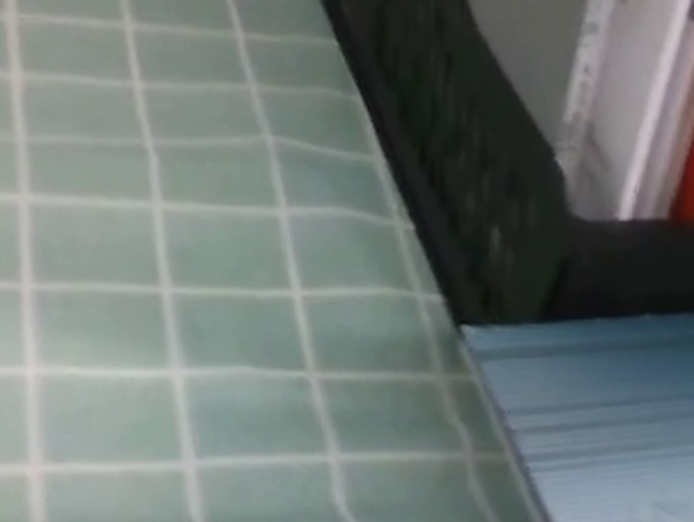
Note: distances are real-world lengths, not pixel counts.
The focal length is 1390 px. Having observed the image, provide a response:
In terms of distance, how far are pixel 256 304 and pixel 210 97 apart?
119 mm

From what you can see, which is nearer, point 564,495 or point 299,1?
point 564,495

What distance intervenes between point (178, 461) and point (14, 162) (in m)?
0.154

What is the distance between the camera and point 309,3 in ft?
2.152

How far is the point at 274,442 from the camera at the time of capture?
0.467m

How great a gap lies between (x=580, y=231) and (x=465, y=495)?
3.86 inches

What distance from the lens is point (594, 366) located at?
43.4cm

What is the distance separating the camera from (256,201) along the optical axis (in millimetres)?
552

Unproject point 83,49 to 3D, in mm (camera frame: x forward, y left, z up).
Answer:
(601, 110, 88)

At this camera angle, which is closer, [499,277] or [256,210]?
[499,277]

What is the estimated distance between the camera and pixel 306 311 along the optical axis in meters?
0.515

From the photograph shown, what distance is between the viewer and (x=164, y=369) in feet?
1.585

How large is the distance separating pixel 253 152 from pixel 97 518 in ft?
0.623

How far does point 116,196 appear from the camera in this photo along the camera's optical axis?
0.541m

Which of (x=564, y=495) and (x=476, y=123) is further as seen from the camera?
(x=476, y=123)

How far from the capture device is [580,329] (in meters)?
0.446

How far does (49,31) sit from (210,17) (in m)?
0.071

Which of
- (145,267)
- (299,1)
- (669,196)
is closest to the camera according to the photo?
(669,196)

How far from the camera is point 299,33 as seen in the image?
2.097 feet

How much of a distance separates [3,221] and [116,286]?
0.164ft

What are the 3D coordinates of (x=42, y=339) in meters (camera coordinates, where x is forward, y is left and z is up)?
(0.484, 0.104, -0.027)

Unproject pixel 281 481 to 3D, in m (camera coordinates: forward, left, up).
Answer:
(0.455, 0.022, -0.072)

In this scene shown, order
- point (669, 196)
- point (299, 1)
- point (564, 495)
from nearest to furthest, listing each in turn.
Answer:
1. point (564, 495)
2. point (669, 196)
3. point (299, 1)
